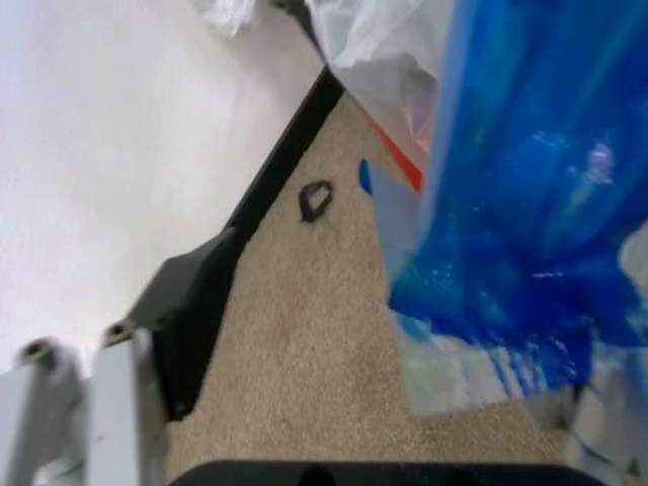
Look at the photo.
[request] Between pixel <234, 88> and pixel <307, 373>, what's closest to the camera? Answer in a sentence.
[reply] Pixel <307, 373> is closest.
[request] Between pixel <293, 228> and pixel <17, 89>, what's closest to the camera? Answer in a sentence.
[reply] Pixel <17, 89> is closest.
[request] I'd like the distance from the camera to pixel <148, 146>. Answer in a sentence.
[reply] I'd estimate 456 mm.
